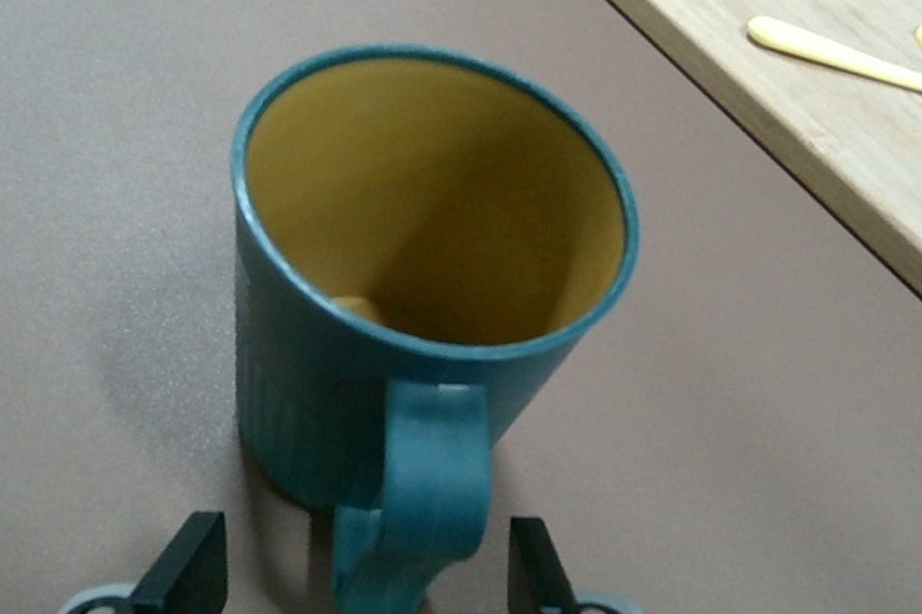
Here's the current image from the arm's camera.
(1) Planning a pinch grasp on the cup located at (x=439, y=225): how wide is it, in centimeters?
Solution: roughly 6.4 centimeters
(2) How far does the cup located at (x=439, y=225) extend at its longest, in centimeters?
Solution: roughly 11.8 centimeters
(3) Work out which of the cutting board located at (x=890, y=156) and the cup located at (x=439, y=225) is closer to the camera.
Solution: the cup
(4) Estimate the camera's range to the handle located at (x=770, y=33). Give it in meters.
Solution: roughly 0.362 meters
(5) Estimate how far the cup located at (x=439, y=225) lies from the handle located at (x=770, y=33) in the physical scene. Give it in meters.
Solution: roughly 0.269 meters
